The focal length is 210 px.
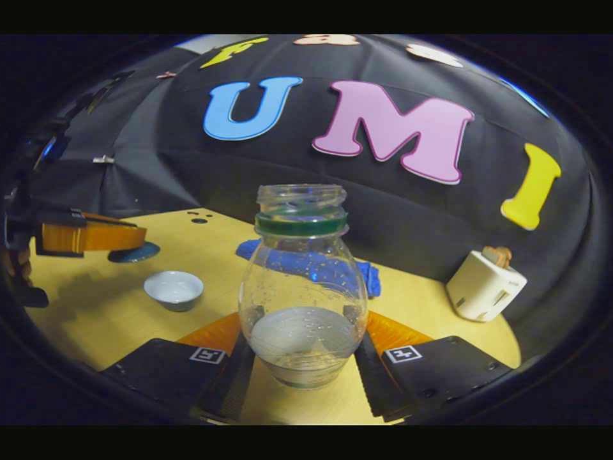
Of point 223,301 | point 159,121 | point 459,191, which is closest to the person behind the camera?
point 223,301

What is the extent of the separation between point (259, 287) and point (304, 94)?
2.156ft

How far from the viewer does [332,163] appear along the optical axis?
1.854ft

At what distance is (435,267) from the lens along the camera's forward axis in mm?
544

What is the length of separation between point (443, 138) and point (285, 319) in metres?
0.620

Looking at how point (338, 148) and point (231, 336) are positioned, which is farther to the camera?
point (338, 148)

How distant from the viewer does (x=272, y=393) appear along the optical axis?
147 millimetres

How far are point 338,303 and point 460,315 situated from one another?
0.500 m

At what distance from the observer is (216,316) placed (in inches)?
9.63

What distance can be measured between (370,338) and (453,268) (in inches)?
23.73

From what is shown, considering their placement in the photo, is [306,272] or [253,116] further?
[253,116]

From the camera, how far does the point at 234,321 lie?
11.3cm

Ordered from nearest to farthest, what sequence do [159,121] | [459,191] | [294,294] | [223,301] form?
1. [294,294]
2. [223,301]
3. [459,191]
4. [159,121]

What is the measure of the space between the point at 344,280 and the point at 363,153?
535 millimetres

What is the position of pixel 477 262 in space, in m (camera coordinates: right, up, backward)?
(0.472, -0.085, -0.429)

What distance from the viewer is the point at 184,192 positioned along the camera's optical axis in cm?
76.6

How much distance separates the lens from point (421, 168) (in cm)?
48.7

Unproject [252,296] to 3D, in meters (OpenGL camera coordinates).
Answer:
(-0.024, -0.033, -0.087)

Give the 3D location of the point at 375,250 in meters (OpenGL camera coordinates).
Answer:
(0.206, -0.066, -0.603)

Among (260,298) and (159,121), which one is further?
(159,121)

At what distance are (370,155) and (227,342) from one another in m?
0.571

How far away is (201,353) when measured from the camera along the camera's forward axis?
0.067 metres

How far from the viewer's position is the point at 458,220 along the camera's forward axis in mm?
485
